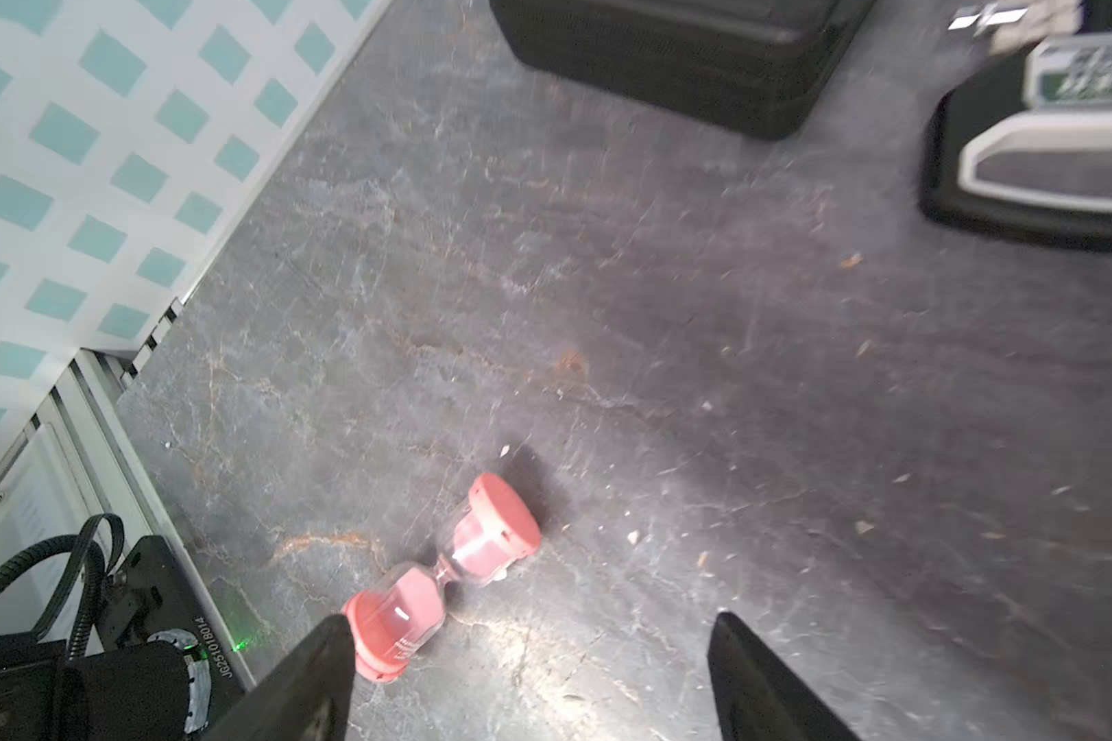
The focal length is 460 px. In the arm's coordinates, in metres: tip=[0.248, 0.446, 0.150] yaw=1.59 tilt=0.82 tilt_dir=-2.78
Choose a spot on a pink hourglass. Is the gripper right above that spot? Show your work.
Pink hourglass: pixel (396, 614)
Going straight down, the gripper lands at: (635, 593)
Error right in the image ~ -0.116 m
Error up in the image ~ -0.011 m
Image right, in the arm's axes = (cos(yaw), sin(yaw)) = (cos(1.59), sin(1.59)) = (-0.019, 1.000)
Image up, in the arm's axes = (-sin(yaw), cos(yaw)) = (-1.000, -0.019)
Move = error right * image right + error up * image up = -0.116 * (-0.019, 1.000) + (-0.011) * (-1.000, -0.019) = (0.013, -0.116) m
Goal = tip + move = (0.248, 0.446) + (0.013, -0.116) = (0.261, 0.330) m
Length of the move = sqrt(0.013**2 + (-0.116)**2) = 0.117 m
Lined up (within 0.02 m)? 0.117 >= 0.02, so no
